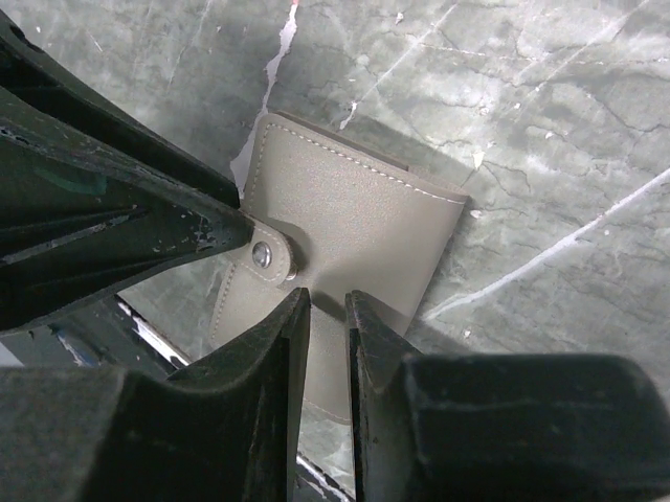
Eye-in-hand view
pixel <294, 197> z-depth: 15 centimetres.
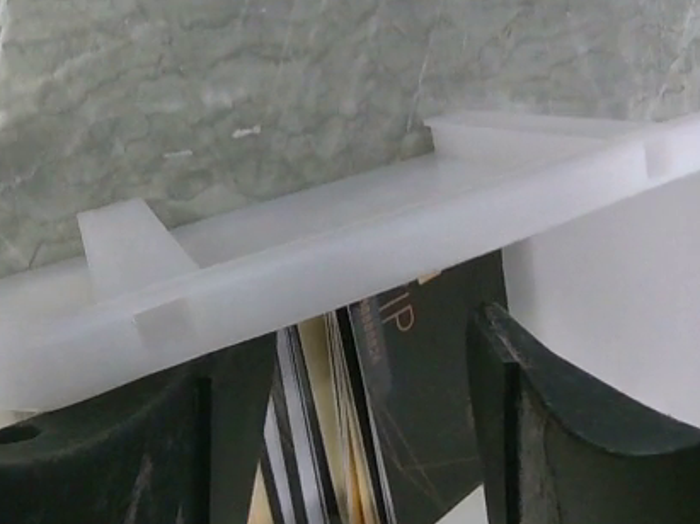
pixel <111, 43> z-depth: 15 centimetres.
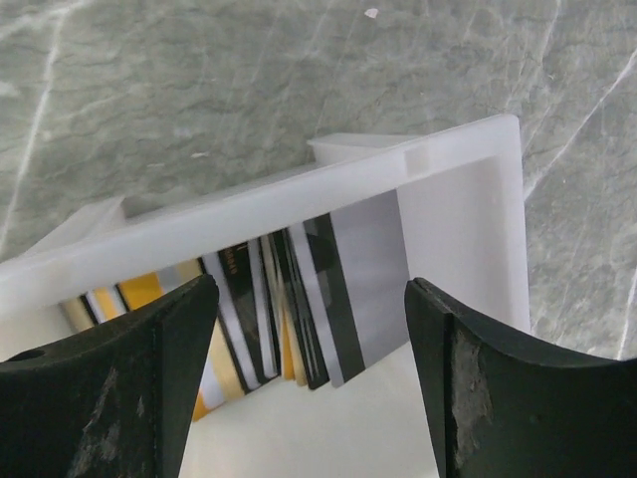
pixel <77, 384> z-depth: 6 centimetres.
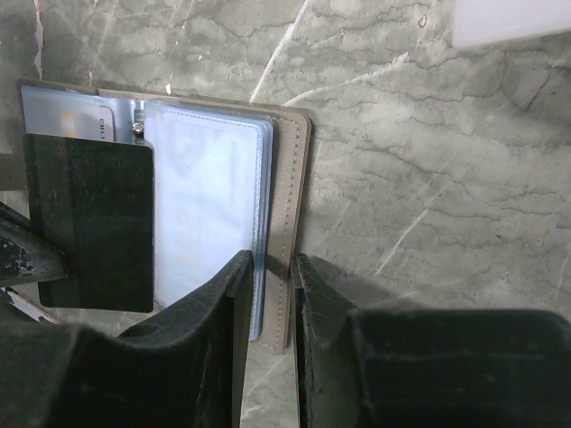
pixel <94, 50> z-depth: 17 centimetres.
